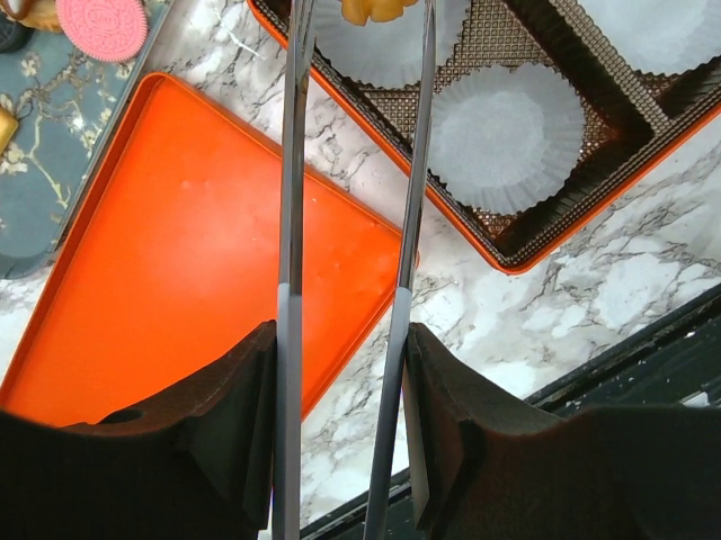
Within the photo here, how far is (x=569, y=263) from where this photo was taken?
288 millimetres

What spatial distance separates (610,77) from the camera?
21.3 centimetres

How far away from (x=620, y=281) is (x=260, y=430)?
0.266 m

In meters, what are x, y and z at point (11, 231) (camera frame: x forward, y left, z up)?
(0.303, 0.245, 0.031)

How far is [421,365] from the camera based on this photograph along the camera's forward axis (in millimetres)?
107

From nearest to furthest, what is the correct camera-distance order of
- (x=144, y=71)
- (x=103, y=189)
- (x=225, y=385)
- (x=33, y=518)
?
(x=33, y=518), (x=225, y=385), (x=144, y=71), (x=103, y=189)

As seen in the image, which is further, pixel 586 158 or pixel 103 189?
pixel 103 189

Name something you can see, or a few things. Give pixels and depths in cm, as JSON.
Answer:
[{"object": "smooth orange lid", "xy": [192, 259], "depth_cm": 30.4}]

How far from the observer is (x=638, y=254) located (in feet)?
0.929

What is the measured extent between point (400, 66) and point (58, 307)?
0.964ft

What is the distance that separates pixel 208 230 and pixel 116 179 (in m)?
0.068

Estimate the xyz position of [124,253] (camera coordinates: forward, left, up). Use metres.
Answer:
(0.306, 0.167, 0.015)

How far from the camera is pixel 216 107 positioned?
0.265m

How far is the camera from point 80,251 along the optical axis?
30.8 centimetres

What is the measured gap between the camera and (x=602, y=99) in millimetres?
235

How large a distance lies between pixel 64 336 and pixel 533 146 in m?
0.355

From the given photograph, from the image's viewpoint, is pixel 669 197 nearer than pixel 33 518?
No

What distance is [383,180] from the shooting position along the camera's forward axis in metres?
0.280
